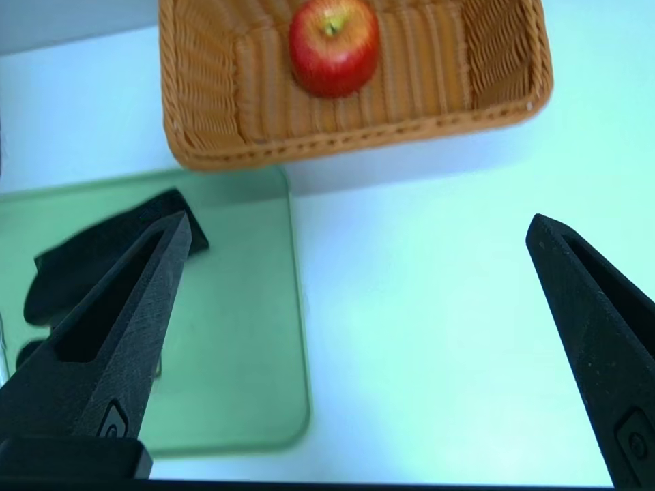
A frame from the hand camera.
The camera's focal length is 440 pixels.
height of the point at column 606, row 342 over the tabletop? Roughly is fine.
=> 12 inches
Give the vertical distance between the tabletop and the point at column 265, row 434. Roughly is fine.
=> 0 inches
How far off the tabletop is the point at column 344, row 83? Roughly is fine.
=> 2 inches
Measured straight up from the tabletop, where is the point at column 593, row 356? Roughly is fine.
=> 12 inches
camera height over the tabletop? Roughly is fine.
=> 16 inches
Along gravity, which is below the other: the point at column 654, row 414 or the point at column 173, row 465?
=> The point at column 173, row 465
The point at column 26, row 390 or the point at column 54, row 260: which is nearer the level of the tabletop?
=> The point at column 54, row 260
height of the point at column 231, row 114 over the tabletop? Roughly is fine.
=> 1 inch
